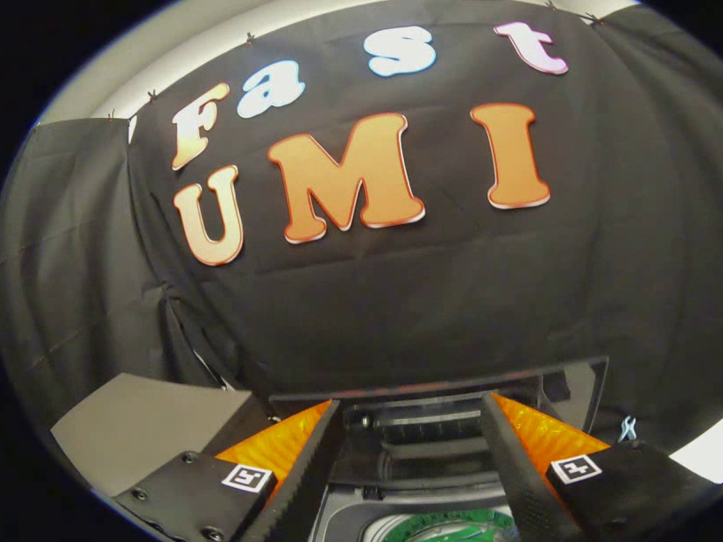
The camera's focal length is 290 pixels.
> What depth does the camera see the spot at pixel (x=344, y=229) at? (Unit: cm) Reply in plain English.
The camera is 74.2 cm from the spot at pixel (x=344, y=229).
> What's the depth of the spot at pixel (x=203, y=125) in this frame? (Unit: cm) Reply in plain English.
It's 81.1 cm away.
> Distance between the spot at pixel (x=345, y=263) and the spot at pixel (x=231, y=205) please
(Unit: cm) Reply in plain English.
approx 42.8 cm
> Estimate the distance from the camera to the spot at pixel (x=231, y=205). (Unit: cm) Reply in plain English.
The depth is 82.5 cm.
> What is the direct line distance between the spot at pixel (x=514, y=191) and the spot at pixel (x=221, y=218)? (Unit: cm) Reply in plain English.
Estimated: 84.9 cm.
